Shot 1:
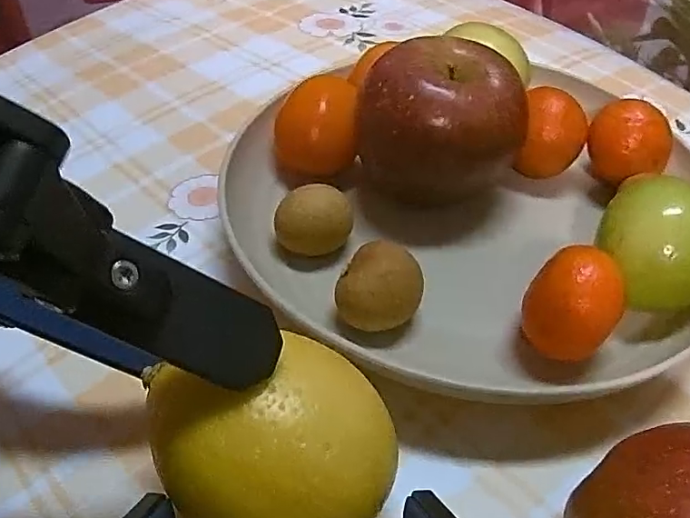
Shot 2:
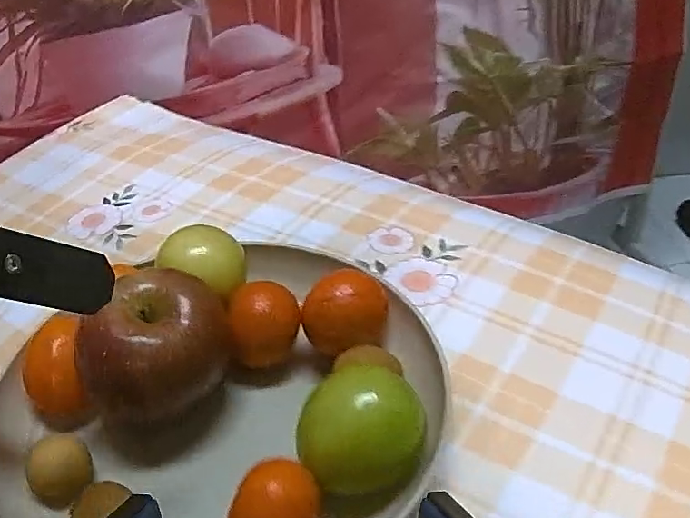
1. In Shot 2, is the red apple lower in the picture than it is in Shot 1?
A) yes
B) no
A)
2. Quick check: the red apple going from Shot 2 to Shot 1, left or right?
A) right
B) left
A)
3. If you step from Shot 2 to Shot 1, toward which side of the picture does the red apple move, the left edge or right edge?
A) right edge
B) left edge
A)
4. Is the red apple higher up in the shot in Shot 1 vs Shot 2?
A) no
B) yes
B)
